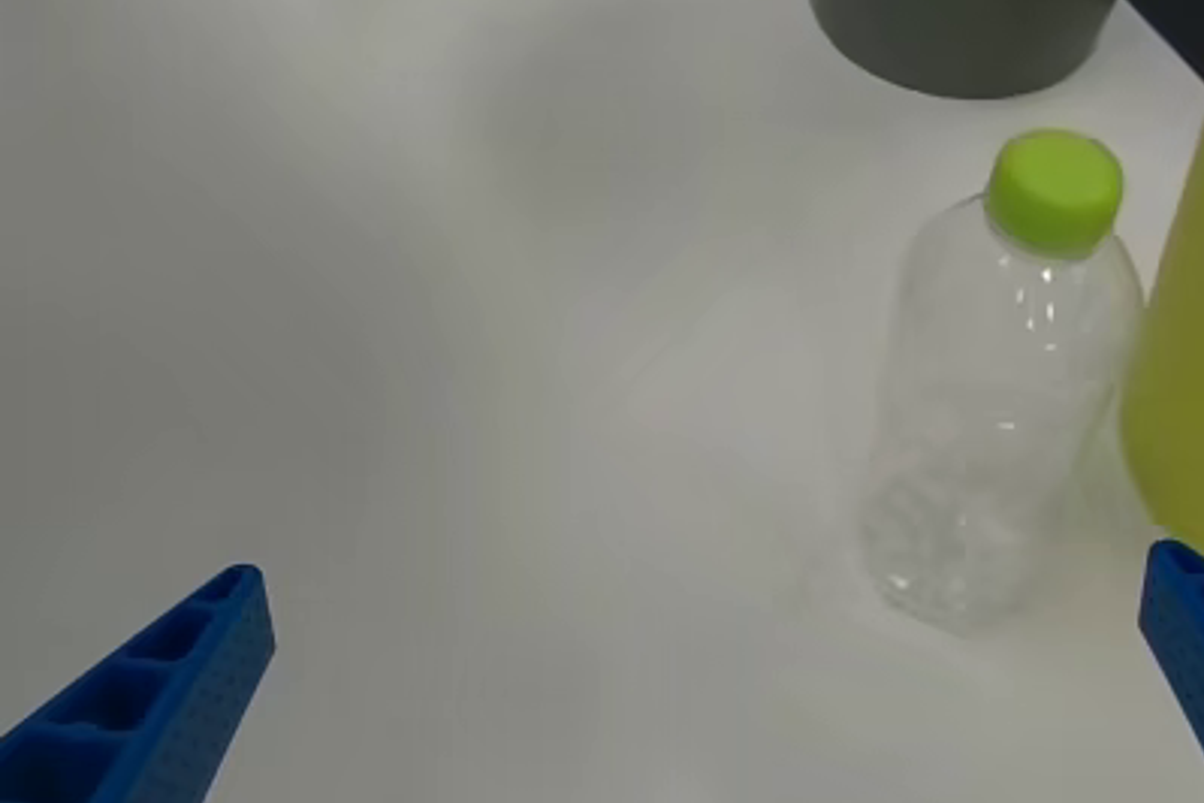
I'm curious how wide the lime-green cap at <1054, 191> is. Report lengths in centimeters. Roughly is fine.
3 centimeters
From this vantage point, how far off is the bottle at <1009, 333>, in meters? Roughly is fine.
0.30 meters
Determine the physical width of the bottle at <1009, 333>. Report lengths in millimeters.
60 millimeters
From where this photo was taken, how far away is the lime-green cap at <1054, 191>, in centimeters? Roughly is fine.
28 centimeters
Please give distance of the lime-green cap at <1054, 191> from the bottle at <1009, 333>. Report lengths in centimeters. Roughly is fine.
4 centimeters
